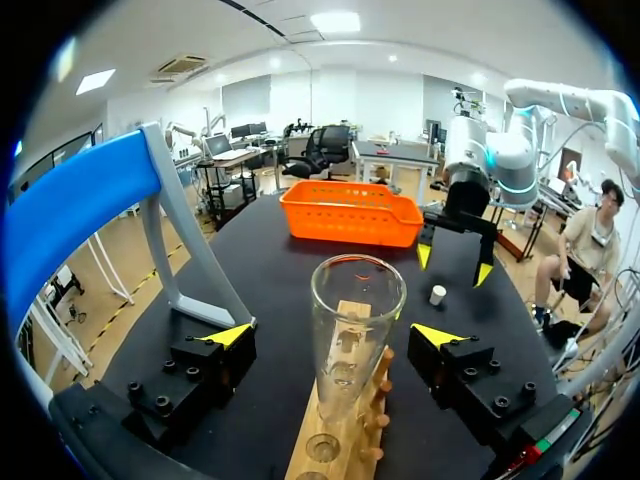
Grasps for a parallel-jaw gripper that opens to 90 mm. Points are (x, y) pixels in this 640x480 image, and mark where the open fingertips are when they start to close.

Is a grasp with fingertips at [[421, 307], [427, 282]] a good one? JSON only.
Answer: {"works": false, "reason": "slips"}

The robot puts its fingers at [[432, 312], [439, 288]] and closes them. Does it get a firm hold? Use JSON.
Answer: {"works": true}

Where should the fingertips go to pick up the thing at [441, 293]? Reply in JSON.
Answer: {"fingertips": [[424, 293], [446, 304]]}

